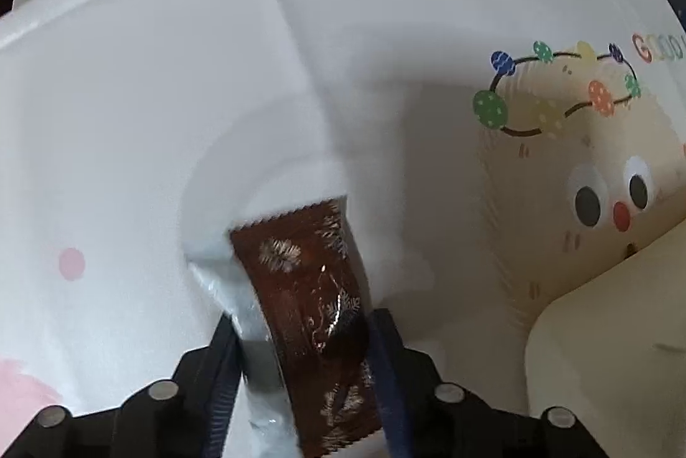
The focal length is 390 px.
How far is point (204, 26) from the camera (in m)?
0.14
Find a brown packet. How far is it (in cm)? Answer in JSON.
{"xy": [294, 255], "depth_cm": 12.0}
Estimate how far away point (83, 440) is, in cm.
6.3
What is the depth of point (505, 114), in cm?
14.1
